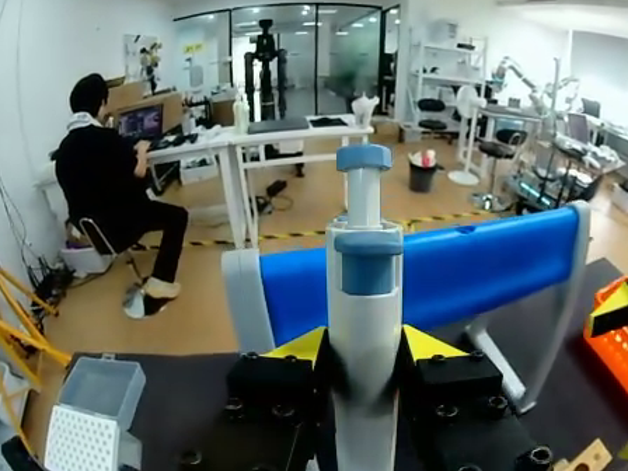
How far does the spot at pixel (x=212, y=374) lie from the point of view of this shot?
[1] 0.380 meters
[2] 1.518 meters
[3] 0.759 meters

1

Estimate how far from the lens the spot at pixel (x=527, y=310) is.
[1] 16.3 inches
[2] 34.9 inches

1

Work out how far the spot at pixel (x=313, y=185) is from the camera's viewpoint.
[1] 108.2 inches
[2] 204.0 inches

1

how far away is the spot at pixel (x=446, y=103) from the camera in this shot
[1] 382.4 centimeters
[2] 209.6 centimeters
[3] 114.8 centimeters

1

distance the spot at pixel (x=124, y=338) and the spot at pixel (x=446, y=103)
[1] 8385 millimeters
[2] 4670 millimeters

2

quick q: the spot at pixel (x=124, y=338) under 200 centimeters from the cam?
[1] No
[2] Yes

2

